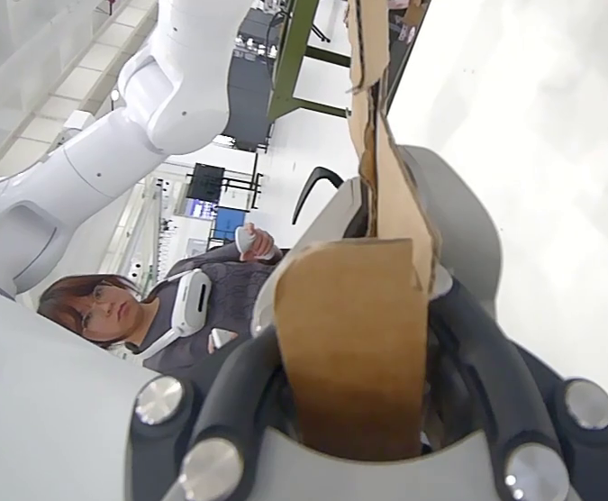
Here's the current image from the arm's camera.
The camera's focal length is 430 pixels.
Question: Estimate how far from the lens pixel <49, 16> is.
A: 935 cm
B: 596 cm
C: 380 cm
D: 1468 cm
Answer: B

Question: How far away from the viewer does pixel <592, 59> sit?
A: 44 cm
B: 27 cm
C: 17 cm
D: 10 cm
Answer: B

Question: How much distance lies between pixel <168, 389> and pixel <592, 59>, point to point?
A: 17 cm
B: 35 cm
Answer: B

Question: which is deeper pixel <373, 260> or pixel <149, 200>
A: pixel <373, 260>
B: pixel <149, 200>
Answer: B

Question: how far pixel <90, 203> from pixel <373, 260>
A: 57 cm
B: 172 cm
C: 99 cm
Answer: A

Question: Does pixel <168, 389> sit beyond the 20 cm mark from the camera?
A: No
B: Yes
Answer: A

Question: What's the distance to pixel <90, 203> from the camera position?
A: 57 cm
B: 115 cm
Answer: A

